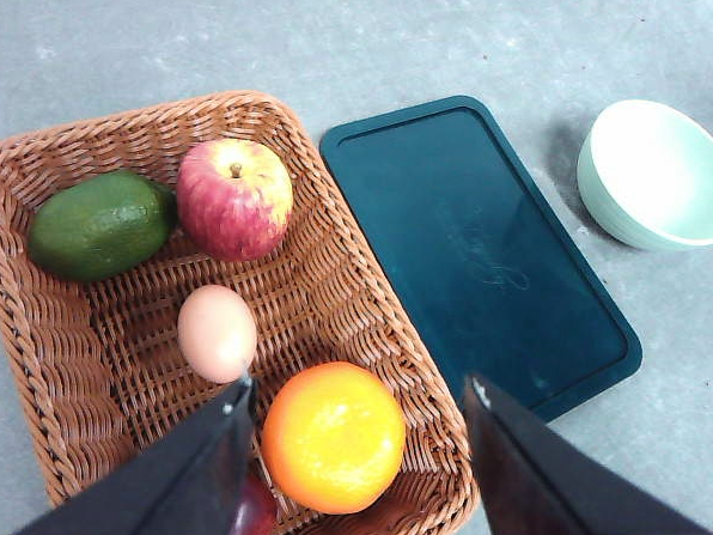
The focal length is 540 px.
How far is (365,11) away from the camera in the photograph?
51.9 cm

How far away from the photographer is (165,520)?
7.9cm

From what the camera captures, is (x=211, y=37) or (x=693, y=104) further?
(x=693, y=104)

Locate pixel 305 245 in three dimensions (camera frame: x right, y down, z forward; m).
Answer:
(-0.034, -0.015, 0.367)

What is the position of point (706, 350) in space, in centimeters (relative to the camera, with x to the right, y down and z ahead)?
(28.2, 6.7, 43.7)

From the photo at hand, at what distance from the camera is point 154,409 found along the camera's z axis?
32.5 centimetres

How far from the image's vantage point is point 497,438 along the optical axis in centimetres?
10.0

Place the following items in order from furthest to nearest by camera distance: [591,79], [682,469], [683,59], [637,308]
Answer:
[683,59], [591,79], [637,308], [682,469]

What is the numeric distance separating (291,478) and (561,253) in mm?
285

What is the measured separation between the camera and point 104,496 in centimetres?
8.0

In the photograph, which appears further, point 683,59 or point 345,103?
point 683,59

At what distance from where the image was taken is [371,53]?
0.497 m

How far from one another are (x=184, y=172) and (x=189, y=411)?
14.2cm

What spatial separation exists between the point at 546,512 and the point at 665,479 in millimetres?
372

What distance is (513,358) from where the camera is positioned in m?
0.392

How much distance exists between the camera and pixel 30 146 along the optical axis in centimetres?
31.8

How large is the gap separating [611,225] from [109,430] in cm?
39.5

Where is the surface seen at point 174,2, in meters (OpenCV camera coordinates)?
(-0.157, -0.228, 0.471)

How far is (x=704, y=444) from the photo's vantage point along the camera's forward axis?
1.311 ft

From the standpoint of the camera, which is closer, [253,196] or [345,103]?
[253,196]

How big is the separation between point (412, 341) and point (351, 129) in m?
0.207

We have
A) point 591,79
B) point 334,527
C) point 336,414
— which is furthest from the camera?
point 591,79

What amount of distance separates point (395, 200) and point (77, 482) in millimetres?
282
